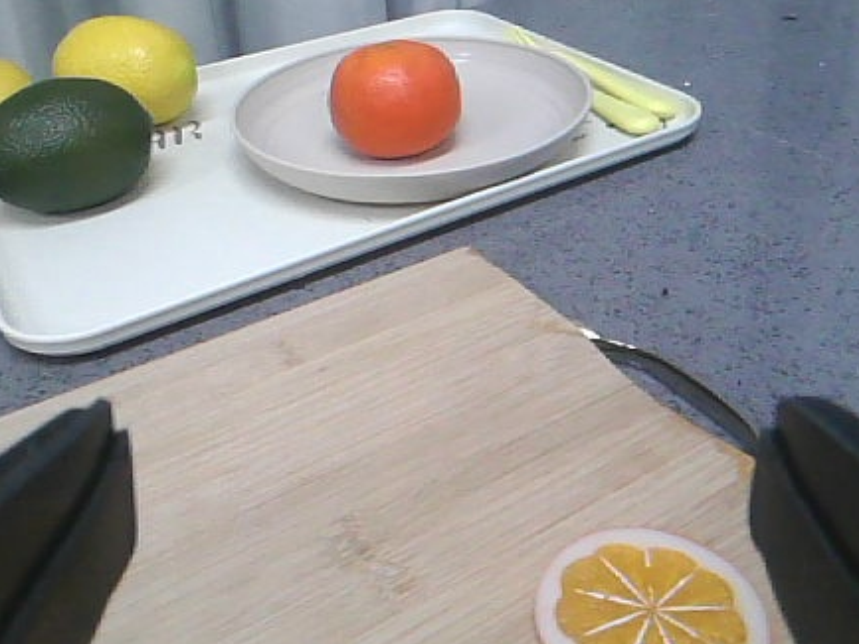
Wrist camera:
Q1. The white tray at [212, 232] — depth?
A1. 46.7 centimetres

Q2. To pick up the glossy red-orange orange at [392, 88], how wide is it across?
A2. 6.8 centimetres

